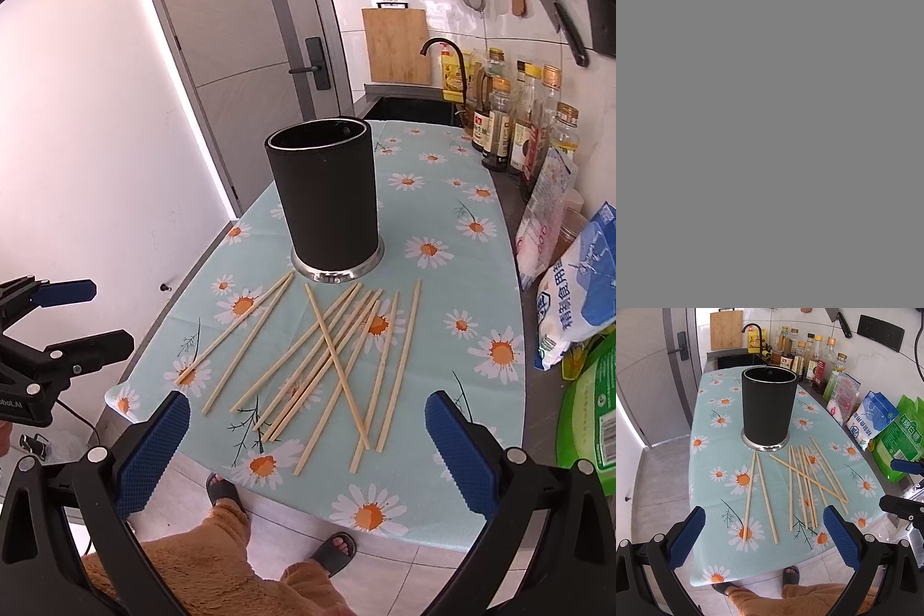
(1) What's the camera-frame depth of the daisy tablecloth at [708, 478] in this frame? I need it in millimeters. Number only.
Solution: 280
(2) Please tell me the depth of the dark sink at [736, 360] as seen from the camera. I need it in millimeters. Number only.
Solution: 959
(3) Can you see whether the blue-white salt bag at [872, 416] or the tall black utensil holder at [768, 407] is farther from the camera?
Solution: blue-white salt bag
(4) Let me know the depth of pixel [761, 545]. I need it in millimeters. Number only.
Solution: 213
